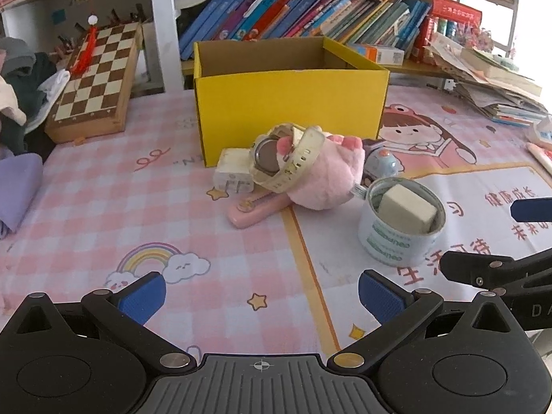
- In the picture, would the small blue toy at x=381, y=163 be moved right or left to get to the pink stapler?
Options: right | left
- left
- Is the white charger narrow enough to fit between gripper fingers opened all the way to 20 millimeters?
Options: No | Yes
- No
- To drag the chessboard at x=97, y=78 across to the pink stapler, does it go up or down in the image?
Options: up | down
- down
